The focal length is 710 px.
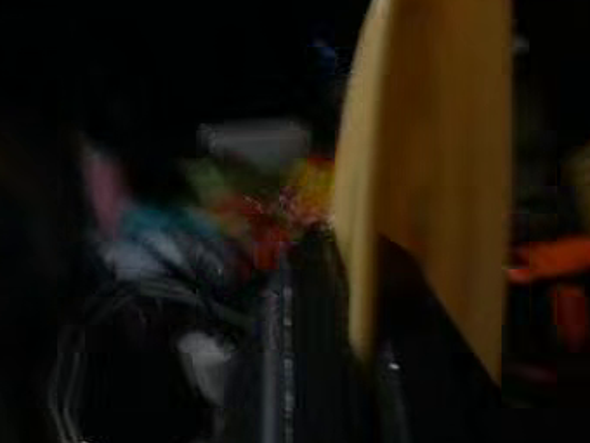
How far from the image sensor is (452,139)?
179 mm

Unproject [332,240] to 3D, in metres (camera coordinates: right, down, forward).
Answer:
(0.005, 0.002, 0.092)

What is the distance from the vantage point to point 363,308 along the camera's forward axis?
0.081 meters

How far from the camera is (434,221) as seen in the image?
0.557 ft

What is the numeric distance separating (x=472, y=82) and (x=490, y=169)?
3.0cm

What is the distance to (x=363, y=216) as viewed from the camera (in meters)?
0.088

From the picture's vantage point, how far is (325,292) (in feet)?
0.273

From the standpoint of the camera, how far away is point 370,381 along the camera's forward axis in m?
0.074

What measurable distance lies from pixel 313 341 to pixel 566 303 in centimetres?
49.0

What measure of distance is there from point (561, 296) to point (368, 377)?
0.490 metres

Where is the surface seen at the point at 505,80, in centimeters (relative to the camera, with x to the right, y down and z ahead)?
(6.3, -4.2, 20.6)

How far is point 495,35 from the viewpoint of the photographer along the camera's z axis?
19.3cm

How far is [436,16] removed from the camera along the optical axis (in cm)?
15.6

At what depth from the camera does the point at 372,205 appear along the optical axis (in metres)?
0.087

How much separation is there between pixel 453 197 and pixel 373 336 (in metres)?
0.111

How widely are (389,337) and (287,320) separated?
0.037 ft

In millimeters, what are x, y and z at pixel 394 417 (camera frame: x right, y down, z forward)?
(10, 18, 70)
